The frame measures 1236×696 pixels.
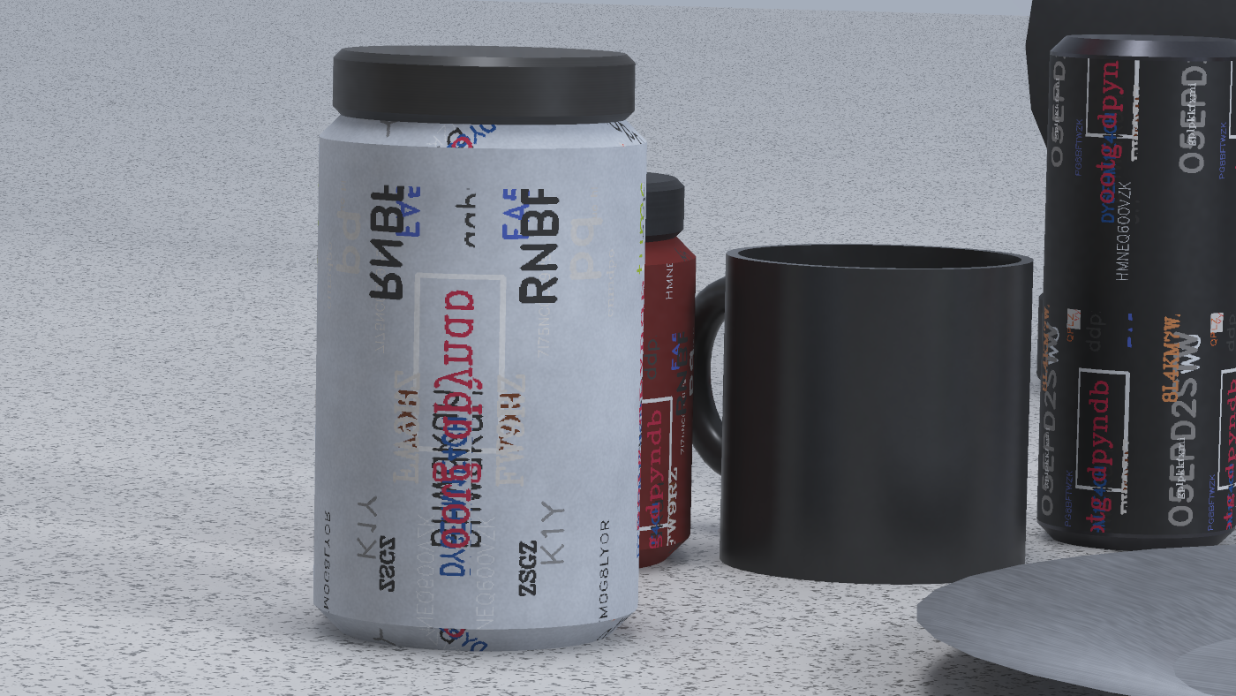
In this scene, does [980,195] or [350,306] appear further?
[980,195]

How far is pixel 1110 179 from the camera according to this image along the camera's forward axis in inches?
48.85

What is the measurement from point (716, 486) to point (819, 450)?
184 millimetres

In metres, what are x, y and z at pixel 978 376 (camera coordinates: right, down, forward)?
(0.090, 0.007, 1.188)

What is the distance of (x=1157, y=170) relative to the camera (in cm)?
123.8

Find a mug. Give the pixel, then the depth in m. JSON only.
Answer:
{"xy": [868, 410], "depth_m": 1.181}

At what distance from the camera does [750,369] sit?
1.198m

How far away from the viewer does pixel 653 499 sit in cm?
119.7

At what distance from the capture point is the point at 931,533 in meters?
1.186

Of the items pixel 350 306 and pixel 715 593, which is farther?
pixel 715 593

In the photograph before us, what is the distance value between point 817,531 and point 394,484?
156 mm

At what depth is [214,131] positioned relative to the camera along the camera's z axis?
121.39 inches

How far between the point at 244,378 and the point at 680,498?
442mm

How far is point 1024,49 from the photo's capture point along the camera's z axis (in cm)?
477.7

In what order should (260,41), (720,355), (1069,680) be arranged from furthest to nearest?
(260,41)
(720,355)
(1069,680)

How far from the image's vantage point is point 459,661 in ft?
3.474

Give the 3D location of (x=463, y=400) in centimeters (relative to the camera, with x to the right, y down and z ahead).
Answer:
(-3.5, 1.2, 106.2)

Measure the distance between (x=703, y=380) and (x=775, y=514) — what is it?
0.277ft
